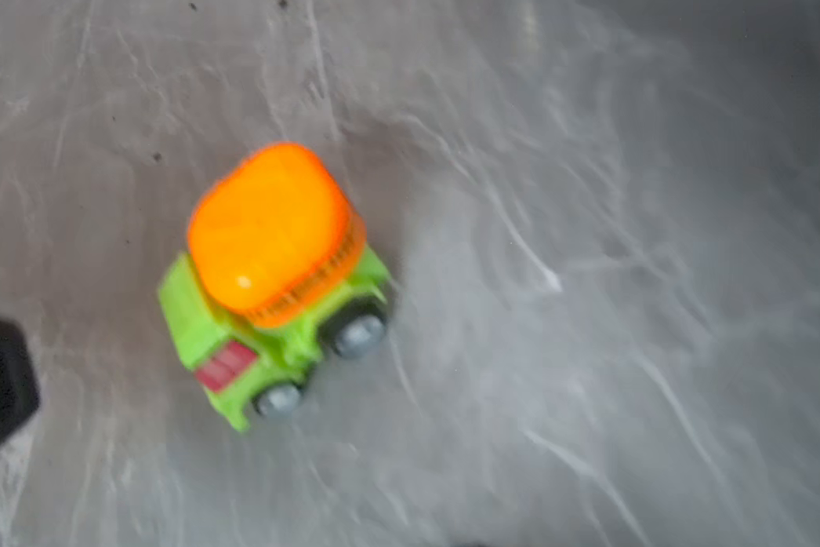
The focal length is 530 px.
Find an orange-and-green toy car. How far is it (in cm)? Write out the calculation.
Pixel: (268, 294)
Edges: (177, 351), (361, 219)
Span in pixels = √((361 - 177)² + (351 - 219)²) = 226 px
Actual span ≈ 4.2 cm
Distance from the camera = focal length × actual span / span in pixels = 530 × 4.2 / 226 = 9.8 cm
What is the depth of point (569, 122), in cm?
11.6
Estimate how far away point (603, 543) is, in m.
0.092
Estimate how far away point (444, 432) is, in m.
0.107
